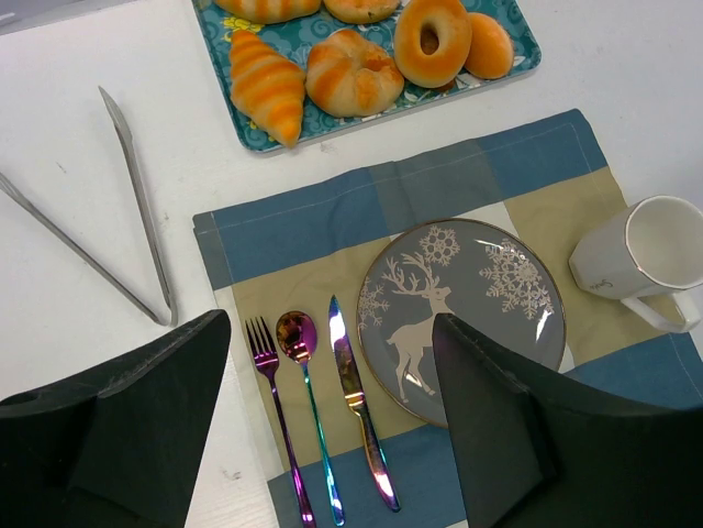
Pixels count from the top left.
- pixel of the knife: (357, 402)
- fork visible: yes
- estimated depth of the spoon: 41.5 centimeters
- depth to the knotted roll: 45.2 centimeters
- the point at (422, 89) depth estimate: 50.4 centimeters
